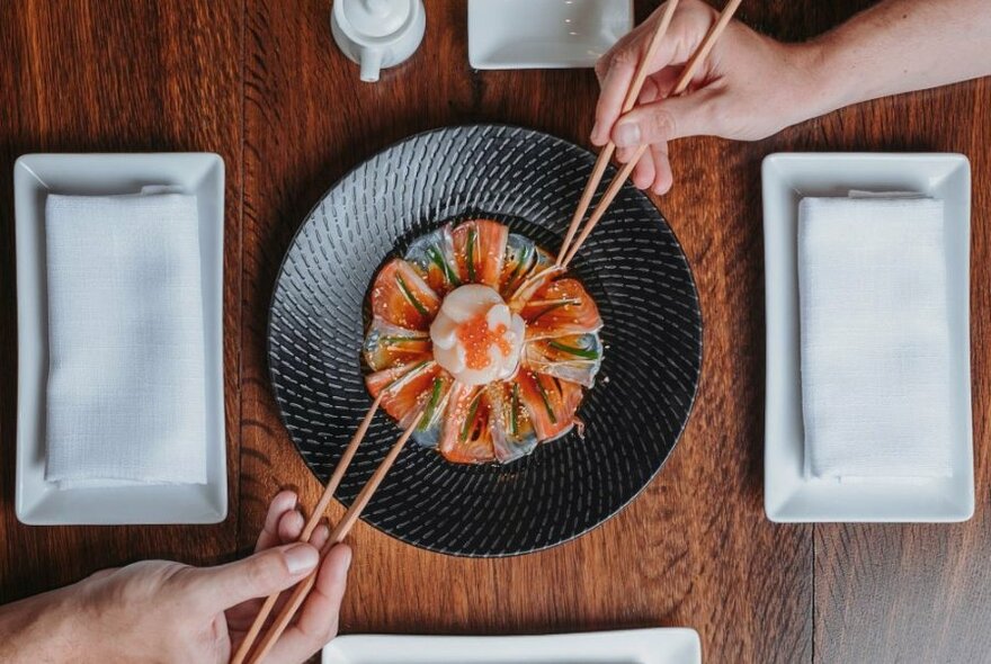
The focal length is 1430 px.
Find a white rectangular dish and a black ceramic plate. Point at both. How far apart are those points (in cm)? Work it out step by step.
White rectangular dish: pixel (34, 335), depth ≈ 93.3 cm
Black ceramic plate: pixel (536, 213), depth ≈ 94.1 cm
Offset across the image ≈ 33.7 cm
Depth offset = 94.1 − 93.3 = 0.8 cm
Straight-line distance = √(offset across the image² + depth offset²) = √(33.7² + 0.8²) = 33.7 cm
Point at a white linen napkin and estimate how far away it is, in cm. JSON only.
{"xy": [124, 341], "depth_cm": 92.6}
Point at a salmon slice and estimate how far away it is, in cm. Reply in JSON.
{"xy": [466, 427], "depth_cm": 93.8}
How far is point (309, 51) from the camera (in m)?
0.951
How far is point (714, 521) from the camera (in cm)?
95.2
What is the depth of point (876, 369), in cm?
92.7
